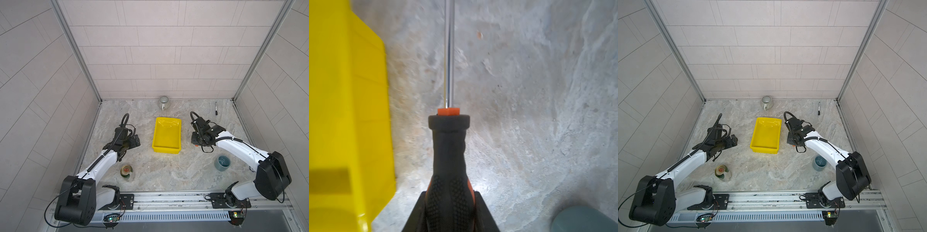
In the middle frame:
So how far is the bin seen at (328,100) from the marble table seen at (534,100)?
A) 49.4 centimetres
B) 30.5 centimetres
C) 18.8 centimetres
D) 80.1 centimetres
B)
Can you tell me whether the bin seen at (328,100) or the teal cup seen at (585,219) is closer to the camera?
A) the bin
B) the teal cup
B)
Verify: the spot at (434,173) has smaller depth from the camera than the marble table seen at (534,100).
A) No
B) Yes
B)
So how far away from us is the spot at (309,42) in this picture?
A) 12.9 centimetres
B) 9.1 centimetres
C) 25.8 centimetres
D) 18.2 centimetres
D)
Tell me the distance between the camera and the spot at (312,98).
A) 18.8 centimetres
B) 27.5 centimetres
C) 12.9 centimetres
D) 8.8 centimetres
A)
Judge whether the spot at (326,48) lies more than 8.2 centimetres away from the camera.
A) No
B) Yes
B)
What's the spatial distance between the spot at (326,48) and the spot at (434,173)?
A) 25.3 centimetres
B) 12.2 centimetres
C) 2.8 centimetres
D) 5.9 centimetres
A)
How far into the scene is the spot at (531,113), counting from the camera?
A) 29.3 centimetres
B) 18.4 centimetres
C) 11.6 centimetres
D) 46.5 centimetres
B)
